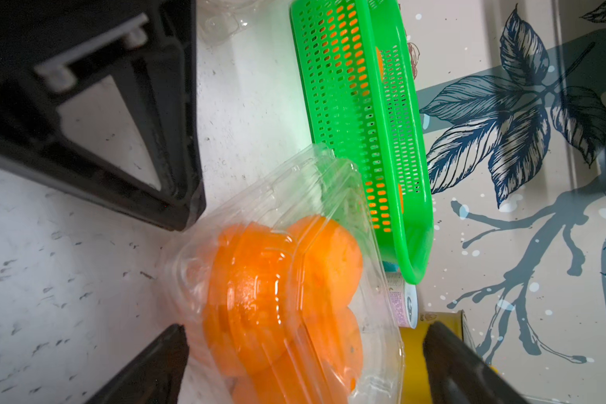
Give the sideways, vertical and forward/back distances from the fingertips to the green basket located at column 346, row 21.
Approximately 1 inch right, 4 inches up and 10 inches forward.
